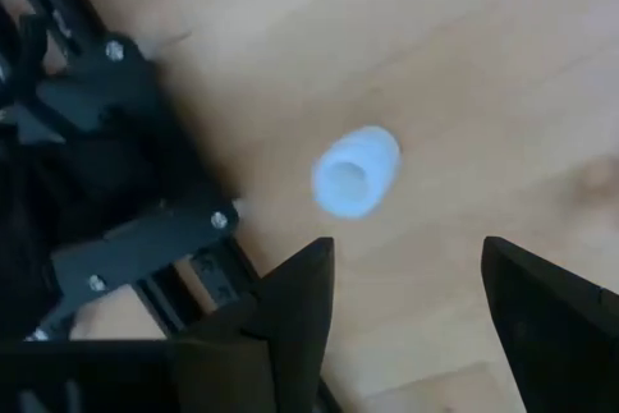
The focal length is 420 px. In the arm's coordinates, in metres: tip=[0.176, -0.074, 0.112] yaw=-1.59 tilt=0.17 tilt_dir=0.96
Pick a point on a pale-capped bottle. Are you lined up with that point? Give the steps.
Pale-capped bottle: at (357, 171)
Going straight down, the gripper lands at: (418, 164)
Error right in the image ≈ -0.025 m
Error up in the image ≈ 0.008 m
Image right, in the arm's axes = (cos(yaw), sin(yaw)) = (cos(-1.59), sin(-1.59)) = (-0.019, -1.000)
Image up, in the arm's axes = (-sin(yaw), cos(yaw)) = (1.000, -0.019)
Move = error right * image right + error up * image up = -0.025 * (-0.019, -1.000) + 0.008 * (1.000, -0.019) = (0.008, 0.025) m
Goal = tip + move = (0.176, -0.074) + (0.008, 0.025) = (0.184, -0.049) m
Distance to move = sqrt(0.008^2 + 0.025^2) = 0.026 m
Lined up (within 0.02 m)? 0.026 >= 0.02, so no
